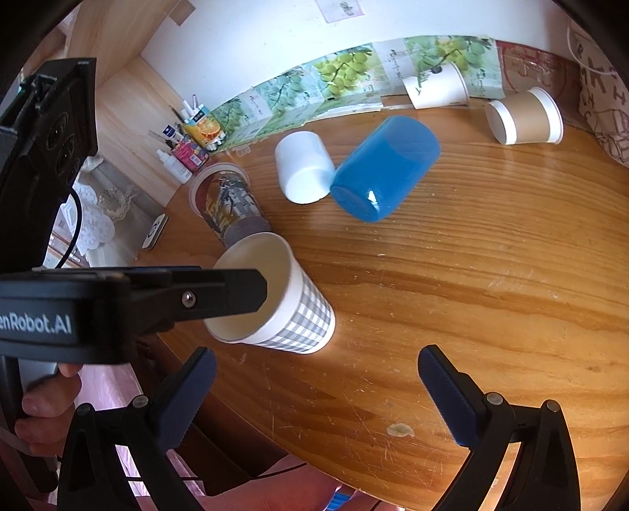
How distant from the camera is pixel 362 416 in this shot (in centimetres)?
15.0

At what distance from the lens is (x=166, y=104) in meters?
0.467

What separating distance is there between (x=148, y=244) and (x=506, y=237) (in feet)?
2.115

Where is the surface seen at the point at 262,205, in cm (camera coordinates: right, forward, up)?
(-7.7, 31.8, 10.0)

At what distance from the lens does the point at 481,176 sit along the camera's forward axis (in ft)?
0.612

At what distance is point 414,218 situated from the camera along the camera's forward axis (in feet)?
0.663

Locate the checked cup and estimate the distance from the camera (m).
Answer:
(298,314), 0.138 m

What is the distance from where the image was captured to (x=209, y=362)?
0.097m

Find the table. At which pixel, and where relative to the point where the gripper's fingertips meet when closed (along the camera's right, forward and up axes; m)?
[491,283], offset (0.128, 0.018, 0.032)

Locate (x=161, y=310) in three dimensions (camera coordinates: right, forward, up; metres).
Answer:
(-0.043, 0.056, -0.009)

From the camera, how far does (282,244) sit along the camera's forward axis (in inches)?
5.47

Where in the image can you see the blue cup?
(387,167)

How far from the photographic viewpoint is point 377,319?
179mm

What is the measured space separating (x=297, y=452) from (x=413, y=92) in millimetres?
427

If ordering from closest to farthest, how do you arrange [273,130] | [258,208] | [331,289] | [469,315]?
[469,315] → [331,289] → [258,208] → [273,130]

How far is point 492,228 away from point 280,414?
235 millimetres

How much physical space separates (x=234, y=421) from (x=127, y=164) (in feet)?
3.870

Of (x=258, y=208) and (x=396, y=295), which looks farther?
(x=258, y=208)

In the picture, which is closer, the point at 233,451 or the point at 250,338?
the point at 250,338

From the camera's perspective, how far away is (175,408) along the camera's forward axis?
6.6 centimetres
